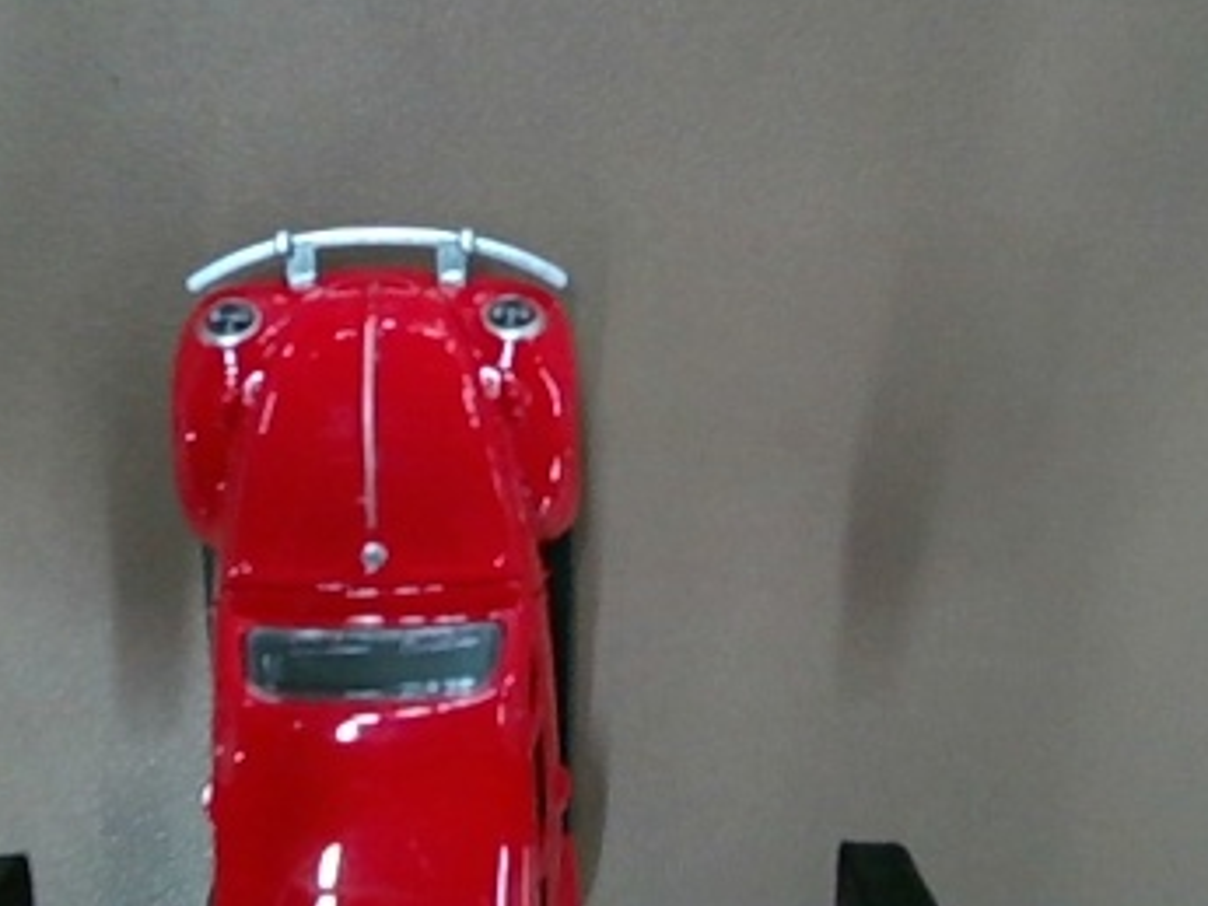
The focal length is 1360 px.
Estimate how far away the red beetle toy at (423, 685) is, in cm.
14.8
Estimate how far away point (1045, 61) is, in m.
0.163
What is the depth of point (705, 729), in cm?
17.6
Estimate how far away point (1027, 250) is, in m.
0.167
